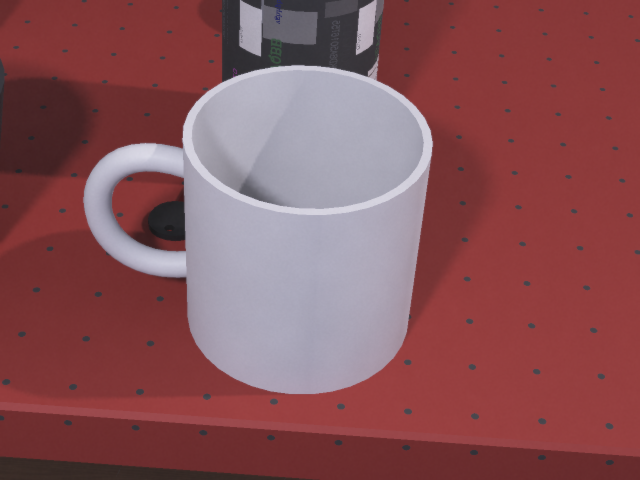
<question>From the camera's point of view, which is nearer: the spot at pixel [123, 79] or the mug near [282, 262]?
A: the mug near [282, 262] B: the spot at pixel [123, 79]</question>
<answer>A</answer>
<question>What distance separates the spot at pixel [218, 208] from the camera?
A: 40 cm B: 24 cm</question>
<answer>A</answer>
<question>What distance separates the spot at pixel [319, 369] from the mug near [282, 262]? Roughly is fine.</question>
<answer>5 cm.</answer>
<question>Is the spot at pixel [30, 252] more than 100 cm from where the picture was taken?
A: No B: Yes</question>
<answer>A</answer>
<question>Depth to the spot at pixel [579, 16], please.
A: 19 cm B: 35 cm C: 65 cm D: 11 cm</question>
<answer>C</answer>
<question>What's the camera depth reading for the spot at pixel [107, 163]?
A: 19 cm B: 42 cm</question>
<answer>B</answer>
